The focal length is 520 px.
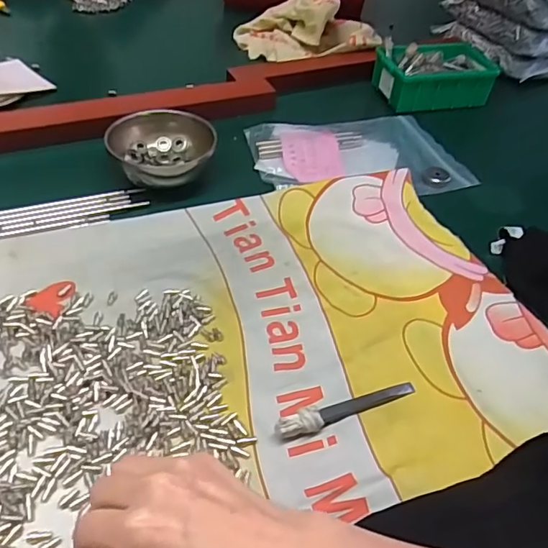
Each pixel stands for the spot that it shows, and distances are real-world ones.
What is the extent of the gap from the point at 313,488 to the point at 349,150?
39.7 cm

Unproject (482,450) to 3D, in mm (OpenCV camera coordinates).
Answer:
(139, 118, 348)

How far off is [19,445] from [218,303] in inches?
6.84

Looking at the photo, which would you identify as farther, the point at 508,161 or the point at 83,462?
the point at 508,161

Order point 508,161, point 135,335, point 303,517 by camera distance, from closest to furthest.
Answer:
point 303,517 < point 135,335 < point 508,161

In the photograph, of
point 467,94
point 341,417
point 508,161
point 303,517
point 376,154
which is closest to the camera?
point 303,517

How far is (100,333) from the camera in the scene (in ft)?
1.30

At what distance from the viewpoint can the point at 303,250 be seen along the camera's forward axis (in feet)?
1.57

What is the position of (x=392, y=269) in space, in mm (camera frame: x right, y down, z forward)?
(105, -4, 463)

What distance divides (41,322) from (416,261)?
0.32m

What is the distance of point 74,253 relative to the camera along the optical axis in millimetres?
454

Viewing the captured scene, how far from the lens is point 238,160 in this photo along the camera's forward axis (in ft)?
1.88

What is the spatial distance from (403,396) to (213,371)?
138 mm

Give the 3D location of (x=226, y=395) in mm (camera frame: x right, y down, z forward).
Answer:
(-34, 86, 369)

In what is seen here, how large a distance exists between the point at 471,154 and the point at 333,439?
0.58m

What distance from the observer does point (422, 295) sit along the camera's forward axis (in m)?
0.44

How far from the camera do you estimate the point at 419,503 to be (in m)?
0.32

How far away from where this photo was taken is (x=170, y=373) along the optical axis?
14.75 inches

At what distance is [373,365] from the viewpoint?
39.4 cm

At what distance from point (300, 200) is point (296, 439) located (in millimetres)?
250

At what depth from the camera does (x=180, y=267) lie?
455mm

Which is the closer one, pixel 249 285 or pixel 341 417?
pixel 341 417
